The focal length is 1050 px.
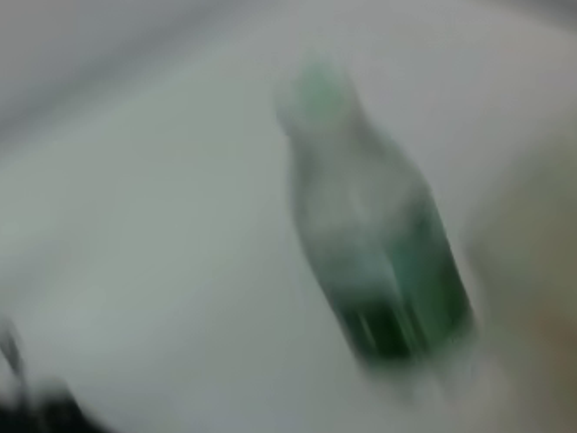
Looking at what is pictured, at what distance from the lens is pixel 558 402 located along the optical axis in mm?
481

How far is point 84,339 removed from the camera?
0.640 m

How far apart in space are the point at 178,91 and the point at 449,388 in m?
0.431

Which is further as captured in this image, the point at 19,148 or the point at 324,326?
the point at 19,148

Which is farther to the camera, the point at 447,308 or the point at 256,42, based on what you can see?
the point at 256,42

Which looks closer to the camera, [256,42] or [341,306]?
[341,306]

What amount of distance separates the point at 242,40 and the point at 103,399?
0.398m

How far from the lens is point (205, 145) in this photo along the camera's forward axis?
77.6 centimetres

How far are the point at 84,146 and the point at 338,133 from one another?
1.544 feet

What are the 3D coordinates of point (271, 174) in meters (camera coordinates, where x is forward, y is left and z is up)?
(0.714, 0.011, 0.028)

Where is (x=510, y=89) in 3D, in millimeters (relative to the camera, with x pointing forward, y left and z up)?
(695, -140, 80)

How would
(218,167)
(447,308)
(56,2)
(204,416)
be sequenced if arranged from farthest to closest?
(56,2), (218,167), (204,416), (447,308)

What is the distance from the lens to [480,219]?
1.951 ft

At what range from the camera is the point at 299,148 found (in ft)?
1.386

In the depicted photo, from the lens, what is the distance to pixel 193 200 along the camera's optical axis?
72.3 cm

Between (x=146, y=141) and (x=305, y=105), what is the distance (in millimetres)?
412

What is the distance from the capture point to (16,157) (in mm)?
873

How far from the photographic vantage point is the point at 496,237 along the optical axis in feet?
1.656

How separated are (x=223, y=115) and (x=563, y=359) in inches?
16.01

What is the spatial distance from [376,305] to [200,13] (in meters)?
0.513

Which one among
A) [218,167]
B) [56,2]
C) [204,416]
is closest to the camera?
[204,416]

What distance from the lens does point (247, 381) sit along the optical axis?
1.839 ft

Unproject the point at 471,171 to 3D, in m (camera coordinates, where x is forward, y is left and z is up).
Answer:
(0.639, -0.108, 0.026)
